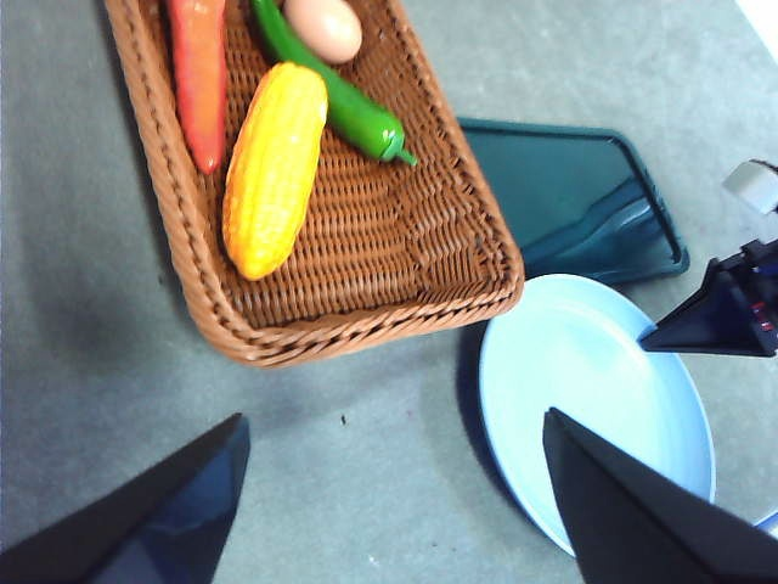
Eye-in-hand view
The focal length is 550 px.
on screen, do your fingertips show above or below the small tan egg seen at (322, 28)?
The fingertips appear below the small tan egg seen at (322, 28) in the shot.
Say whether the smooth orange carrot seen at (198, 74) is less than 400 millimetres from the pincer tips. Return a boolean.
true
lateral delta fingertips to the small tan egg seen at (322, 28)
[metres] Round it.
Roughly 0.05 metres to the left.
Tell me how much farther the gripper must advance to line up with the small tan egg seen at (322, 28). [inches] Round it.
About 13 inches, forward only.
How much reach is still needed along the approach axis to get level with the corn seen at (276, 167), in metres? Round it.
Still 0.20 metres.
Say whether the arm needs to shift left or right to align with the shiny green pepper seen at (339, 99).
My answer: left.
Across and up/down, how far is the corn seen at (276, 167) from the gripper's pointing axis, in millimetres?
It's 67 millimetres to the left and 30 millimetres up.
